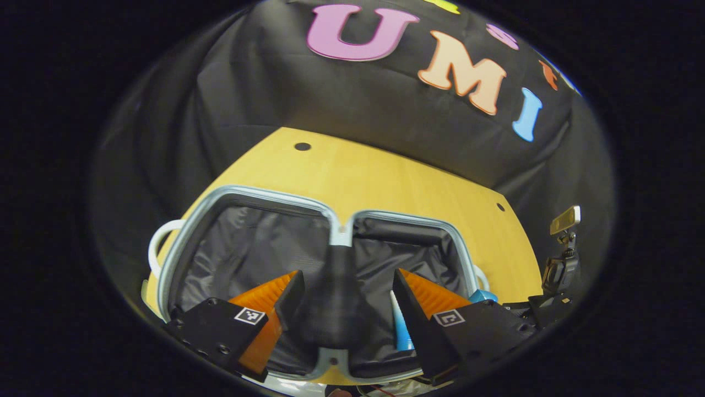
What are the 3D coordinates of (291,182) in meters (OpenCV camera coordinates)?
(-0.139, -0.050, 0.387)

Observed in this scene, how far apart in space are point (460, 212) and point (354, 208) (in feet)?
1.137

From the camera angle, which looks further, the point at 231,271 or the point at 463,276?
the point at 463,276

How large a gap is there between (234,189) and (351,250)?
0.704 ft

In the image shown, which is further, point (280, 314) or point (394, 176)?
point (394, 176)

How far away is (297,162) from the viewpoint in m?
0.447

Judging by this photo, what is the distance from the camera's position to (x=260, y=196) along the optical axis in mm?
251

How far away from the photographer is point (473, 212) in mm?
494

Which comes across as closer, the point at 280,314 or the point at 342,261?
the point at 280,314

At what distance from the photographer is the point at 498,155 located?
52.4cm

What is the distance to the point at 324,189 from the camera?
1.302ft

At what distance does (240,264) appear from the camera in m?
0.189

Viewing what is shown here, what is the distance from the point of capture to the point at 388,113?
19.33 inches

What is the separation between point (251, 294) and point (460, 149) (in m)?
0.726

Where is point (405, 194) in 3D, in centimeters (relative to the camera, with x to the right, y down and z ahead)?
(14.3, -2.4, 46.1)

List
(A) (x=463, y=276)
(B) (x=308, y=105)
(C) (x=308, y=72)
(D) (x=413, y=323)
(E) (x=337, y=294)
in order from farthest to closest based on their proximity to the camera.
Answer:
(B) (x=308, y=105) > (C) (x=308, y=72) > (A) (x=463, y=276) > (E) (x=337, y=294) > (D) (x=413, y=323)

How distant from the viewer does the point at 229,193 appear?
9.47 inches

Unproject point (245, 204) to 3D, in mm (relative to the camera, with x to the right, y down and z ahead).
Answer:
(-174, 5, 252)

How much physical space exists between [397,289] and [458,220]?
0.423m

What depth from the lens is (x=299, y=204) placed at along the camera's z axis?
26.1 cm

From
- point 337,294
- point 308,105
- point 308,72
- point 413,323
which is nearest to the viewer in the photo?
point 413,323

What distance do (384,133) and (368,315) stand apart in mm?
575

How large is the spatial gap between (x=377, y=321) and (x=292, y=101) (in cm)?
68.5
